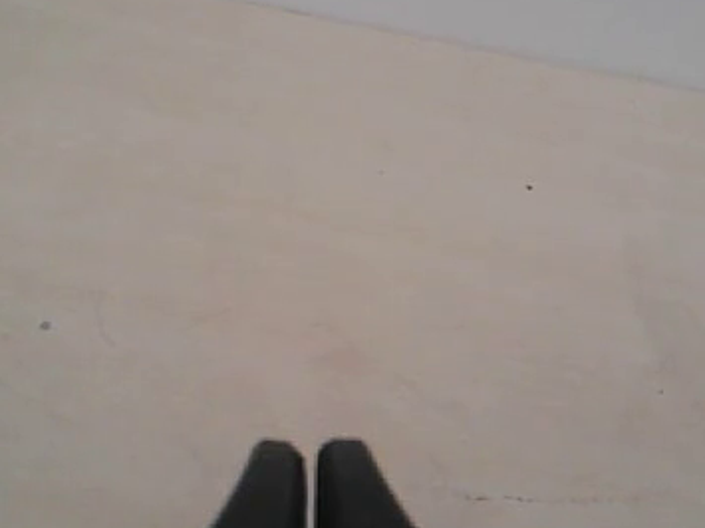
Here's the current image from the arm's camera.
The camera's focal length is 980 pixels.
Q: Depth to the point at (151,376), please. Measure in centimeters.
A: 37.6
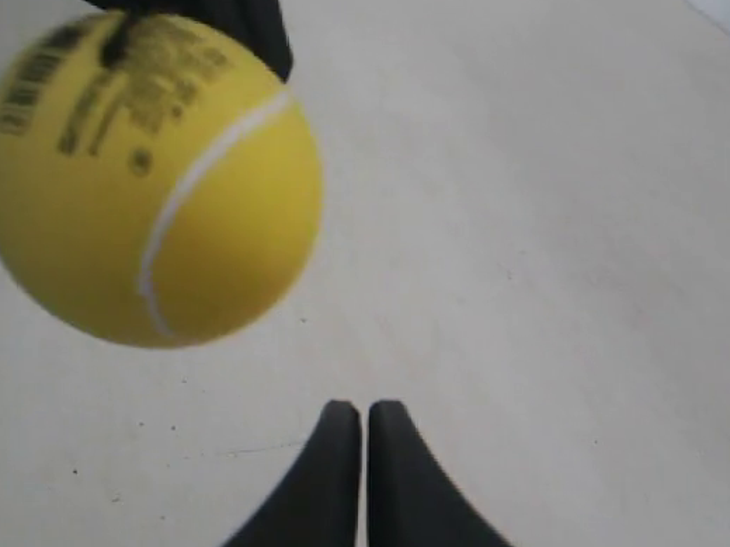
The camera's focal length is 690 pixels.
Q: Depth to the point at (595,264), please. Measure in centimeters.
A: 43.2
